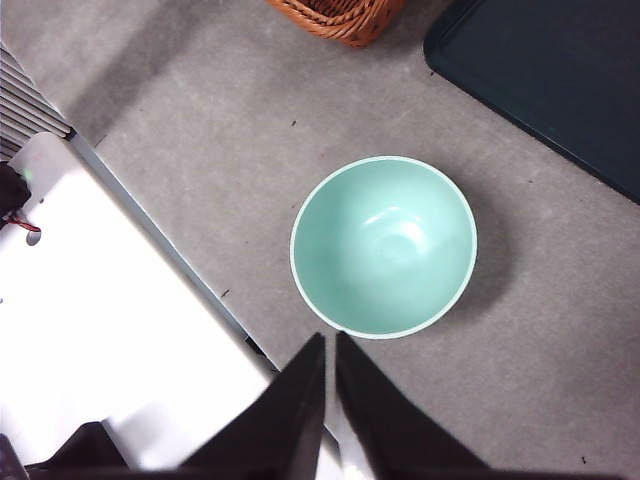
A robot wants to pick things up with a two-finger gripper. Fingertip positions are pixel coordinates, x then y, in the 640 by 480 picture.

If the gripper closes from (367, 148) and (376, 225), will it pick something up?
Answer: Yes

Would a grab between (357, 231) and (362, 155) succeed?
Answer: Yes

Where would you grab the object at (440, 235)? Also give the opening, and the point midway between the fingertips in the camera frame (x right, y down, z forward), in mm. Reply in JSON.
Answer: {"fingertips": [[280, 265], [389, 241]], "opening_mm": 85, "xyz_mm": [4, 11, 332]}

